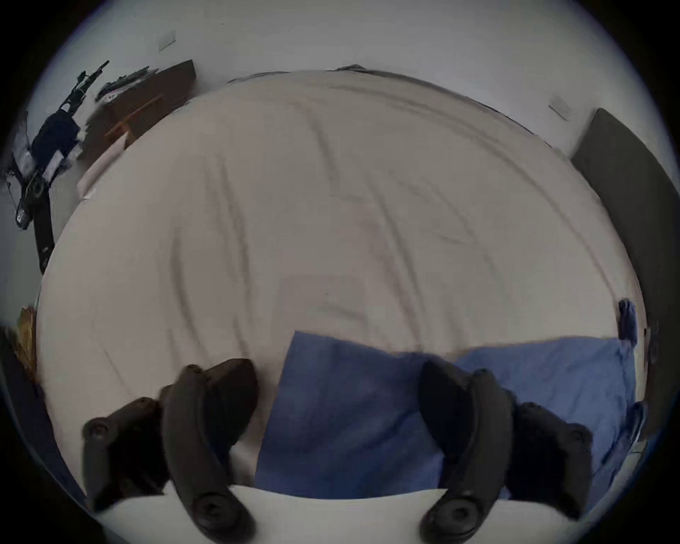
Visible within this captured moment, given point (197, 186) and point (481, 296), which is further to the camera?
point (197, 186)

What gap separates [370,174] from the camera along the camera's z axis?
16.1 centimetres

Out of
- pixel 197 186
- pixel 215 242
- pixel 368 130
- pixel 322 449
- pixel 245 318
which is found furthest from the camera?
pixel 368 130

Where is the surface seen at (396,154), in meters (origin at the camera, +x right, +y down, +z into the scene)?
(0.058, -0.123, 0.181)

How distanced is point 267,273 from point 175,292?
6.8 centimetres

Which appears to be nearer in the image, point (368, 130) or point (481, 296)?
point (481, 296)

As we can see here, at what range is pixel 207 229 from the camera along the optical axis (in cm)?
12.9

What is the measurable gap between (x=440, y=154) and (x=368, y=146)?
0.282ft

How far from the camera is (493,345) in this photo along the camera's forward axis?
0.095 m

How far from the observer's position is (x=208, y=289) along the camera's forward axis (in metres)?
0.106

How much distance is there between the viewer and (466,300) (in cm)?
10.8

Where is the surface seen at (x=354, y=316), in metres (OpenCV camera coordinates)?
(0.007, 0.023, 0.103)

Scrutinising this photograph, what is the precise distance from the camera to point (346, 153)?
17.8cm

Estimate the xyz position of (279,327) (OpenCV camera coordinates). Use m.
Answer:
(-0.031, 0.028, 0.099)

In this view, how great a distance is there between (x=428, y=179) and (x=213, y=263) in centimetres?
19.0

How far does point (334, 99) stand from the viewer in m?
0.282

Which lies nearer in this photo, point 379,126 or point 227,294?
point 227,294

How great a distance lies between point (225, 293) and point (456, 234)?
0.529 feet

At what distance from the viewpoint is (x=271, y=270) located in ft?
0.376

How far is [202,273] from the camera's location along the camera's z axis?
4.37 inches

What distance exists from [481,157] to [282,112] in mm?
308

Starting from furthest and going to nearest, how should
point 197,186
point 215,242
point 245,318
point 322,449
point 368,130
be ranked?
point 368,130 > point 197,186 > point 215,242 > point 245,318 > point 322,449

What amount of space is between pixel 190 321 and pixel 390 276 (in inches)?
4.82
